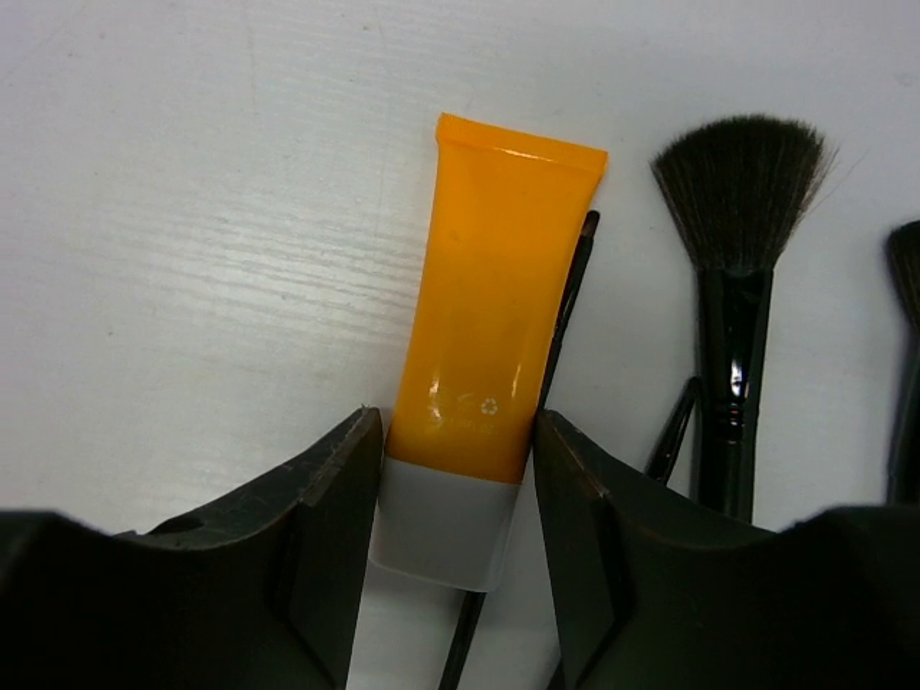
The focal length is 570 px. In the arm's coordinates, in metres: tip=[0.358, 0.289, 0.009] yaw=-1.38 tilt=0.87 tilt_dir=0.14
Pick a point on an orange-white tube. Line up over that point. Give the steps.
Orange-white tube: at (489, 345)
Going straight down, the gripper lands at: (455, 421)
Offset right in the picture ≈ 0.008 m
Offset up in the picture ≈ 0.020 m
Picture right, in the arm's axes = (cos(yaw), sin(yaw)) = (cos(-1.38), sin(-1.38)) = (0.190, -0.982)
Picture up, in the arm's axes = (-sin(yaw), cos(yaw)) = (0.982, 0.190)
Move = offset right × picture right + offset up × picture up = 0.008 × (0.190, -0.982) + 0.020 × (0.982, 0.190) = (0.021, -0.004) m
New position = tip + move = (0.358, 0.289) + (0.021, -0.004) = (0.379, 0.285) m
Distance to move = √(0.021² + (-0.004)²) = 0.021 m
Lined up before the move (within 0.02 m)? 0.021 ≥ 0.02, so no
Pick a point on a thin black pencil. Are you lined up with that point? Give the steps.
Thin black pencil: at (567, 316)
Going straight down, the gripper lands at: (455, 421)
Offset right in the picture ≈ 0.030 m
Offset up in the picture ≈ 0.028 m
Picture right, in the arm's axes = (cos(yaw), sin(yaw)) = (cos(-1.38), sin(-1.38)) = (0.190, -0.982)
Picture up, in the arm's axes = (-sin(yaw), cos(yaw)) = (0.982, 0.190)
Move = offset right × picture right + offset up × picture up = 0.030 × (0.190, -0.982) + 0.028 × (0.982, 0.190) = (0.033, -0.024) m
New position = tip + move = (0.358, 0.289) + (0.033, -0.024) = (0.391, 0.265) m
Distance to move = √(0.033² + (-0.024)²) = 0.041 m
Lined up (within 0.02 m)? 0.041 ≥ 0.02, so no
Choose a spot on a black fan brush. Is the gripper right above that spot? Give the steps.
Black fan brush: at (741, 187)
Going straight down, the gripper lands at: (455, 421)
Offset right in the picture ≈ 0.074 m
Offset up in the picture ≈ 0.060 m
Picture right, in the arm's axes = (cos(yaw), sin(yaw)) = (cos(-1.38), sin(-1.38)) = (0.190, -0.982)
Picture up, in the arm's axes = (-sin(yaw), cos(yaw)) = (0.982, 0.190)
Move = offset right × picture right + offset up × picture up = 0.074 × (0.190, -0.982) + 0.060 × (0.982, 0.190) = (0.073, -0.061) m
New position = tip + move = (0.358, 0.289) + (0.073, -0.061) = (0.431, 0.228) m
Distance to move = √(0.073² + (-0.061)²) = 0.095 m
Lined up (within 0.02 m)? 0.095 ≥ 0.02, so no
